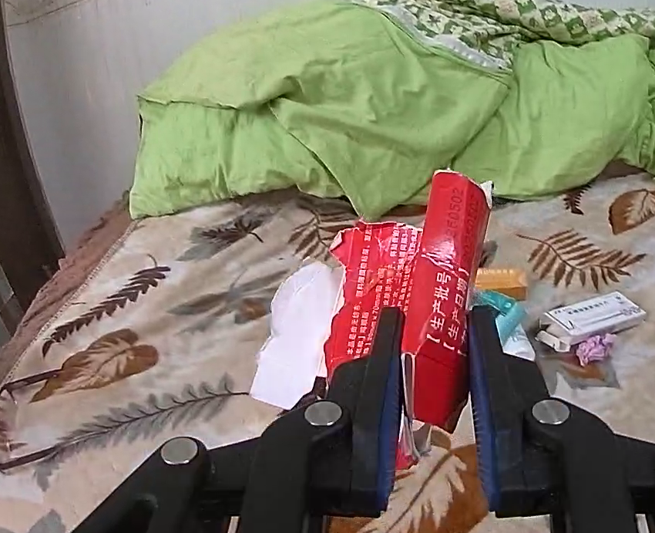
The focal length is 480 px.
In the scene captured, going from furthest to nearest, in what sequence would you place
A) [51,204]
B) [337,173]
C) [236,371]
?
1. [51,204]
2. [337,173]
3. [236,371]

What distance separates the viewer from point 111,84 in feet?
3.317

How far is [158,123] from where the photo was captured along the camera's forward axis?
850 millimetres

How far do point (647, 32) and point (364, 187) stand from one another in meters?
0.651

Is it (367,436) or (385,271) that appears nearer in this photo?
(367,436)

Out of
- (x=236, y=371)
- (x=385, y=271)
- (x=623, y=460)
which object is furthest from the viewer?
(x=236, y=371)

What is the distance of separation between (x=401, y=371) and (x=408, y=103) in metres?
0.657

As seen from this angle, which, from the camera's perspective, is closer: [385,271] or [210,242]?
[385,271]

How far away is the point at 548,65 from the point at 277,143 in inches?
19.67

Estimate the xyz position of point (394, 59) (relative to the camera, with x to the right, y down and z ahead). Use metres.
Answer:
(0.099, -0.329, 0.704)

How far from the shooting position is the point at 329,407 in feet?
0.288

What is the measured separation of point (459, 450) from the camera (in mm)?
358

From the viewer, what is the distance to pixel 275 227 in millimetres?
731

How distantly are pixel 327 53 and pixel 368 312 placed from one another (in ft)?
2.187

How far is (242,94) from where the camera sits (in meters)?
0.708

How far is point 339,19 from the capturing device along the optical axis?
2.460 feet

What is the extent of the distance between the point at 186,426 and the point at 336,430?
39.0cm

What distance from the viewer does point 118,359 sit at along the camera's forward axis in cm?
52.1

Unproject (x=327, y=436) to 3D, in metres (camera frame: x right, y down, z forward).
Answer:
(-0.001, 0.030, 0.082)

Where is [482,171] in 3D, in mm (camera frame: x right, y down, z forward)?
(247, -152, 724)

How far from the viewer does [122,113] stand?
104.5 cm

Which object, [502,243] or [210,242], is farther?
[210,242]

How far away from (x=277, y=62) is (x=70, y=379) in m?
0.550
